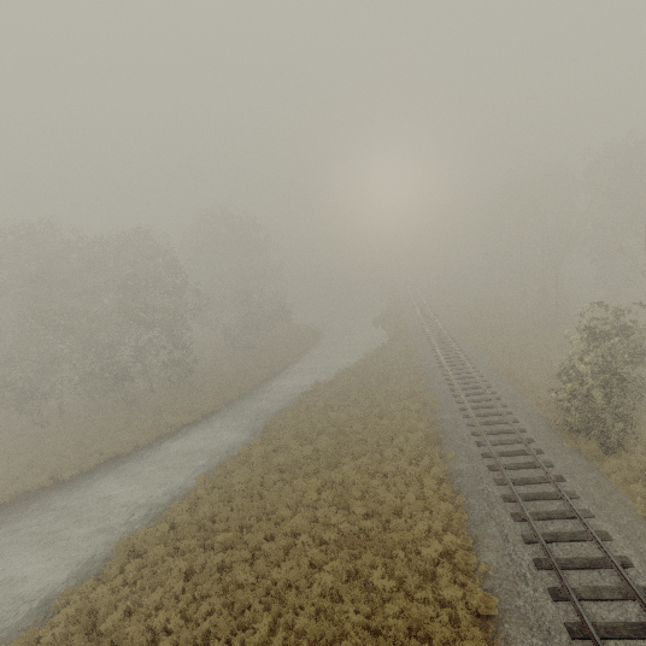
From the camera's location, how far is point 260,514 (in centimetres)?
1613

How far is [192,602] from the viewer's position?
41.8 ft

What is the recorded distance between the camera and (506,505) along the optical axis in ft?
44.9

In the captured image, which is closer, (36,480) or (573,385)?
(573,385)

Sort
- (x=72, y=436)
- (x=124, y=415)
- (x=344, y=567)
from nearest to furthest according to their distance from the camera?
(x=344, y=567)
(x=72, y=436)
(x=124, y=415)

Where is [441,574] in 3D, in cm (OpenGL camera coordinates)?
(365, -771, -1186)

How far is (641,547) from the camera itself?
1130 centimetres

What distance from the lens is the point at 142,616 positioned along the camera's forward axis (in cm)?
1167

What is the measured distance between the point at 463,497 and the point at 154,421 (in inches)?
932

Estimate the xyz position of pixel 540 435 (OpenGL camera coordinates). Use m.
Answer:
(10.20, -5.29, -17.97)

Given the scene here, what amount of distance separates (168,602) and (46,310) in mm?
22792

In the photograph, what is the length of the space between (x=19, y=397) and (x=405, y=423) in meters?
26.2

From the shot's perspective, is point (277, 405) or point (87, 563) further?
point (277, 405)

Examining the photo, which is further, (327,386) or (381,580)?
(327,386)

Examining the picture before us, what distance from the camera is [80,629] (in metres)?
12.0

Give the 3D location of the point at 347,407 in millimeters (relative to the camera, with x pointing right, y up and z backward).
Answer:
(1682, -5728, -25938)

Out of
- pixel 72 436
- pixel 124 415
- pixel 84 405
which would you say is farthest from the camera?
pixel 84 405

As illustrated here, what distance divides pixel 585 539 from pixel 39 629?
17.5 meters

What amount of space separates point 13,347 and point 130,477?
2133 cm

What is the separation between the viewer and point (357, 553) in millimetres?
13234
